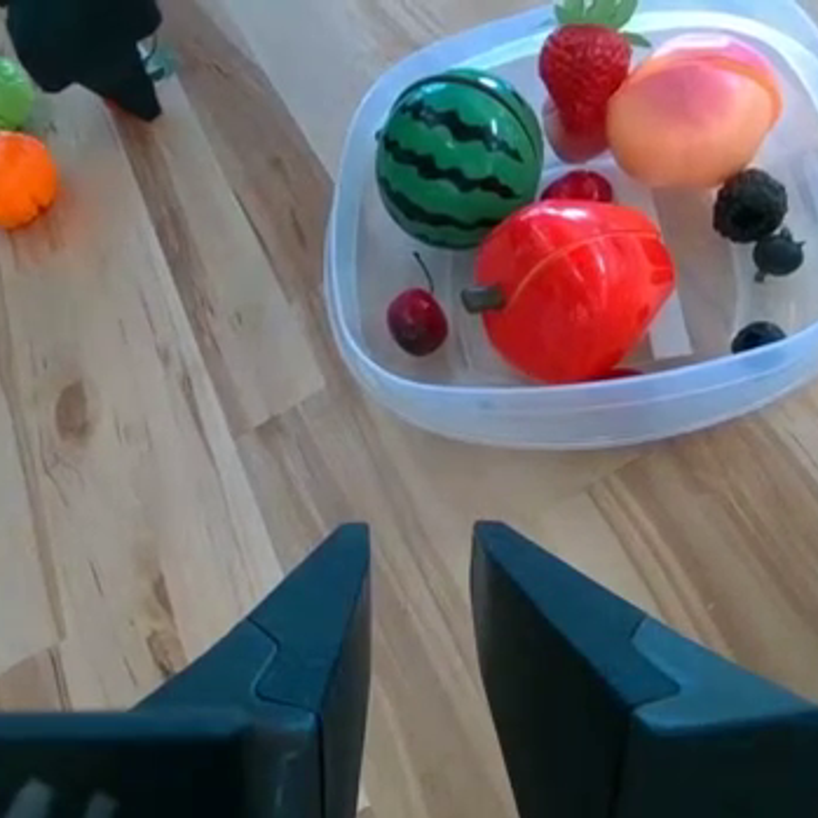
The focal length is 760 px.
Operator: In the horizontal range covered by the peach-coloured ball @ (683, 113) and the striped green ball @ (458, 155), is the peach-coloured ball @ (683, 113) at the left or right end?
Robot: right
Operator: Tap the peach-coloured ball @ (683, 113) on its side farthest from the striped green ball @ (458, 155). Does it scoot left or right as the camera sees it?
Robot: left
